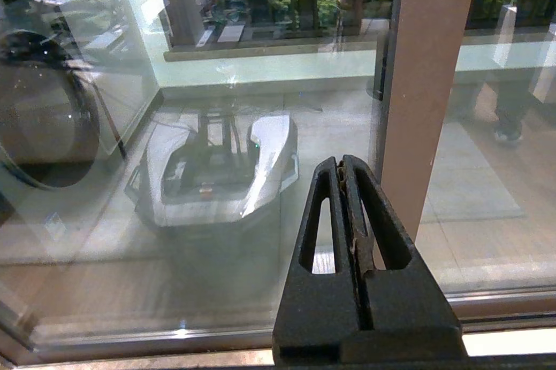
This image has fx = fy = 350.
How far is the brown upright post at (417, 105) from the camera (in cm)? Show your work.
Real size ~ 10.0 cm
Edges: (383, 98), (445, 112)
Apparent size = sqrt((445 - 383)**2 + (112 - 98)**2) = 64 px
Distance from the camera = focal length * real size / apparent size = 350 * 10.0 / 64 = 54.7 cm
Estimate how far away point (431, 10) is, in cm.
43.1
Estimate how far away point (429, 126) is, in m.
0.551
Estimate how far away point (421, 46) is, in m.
0.461
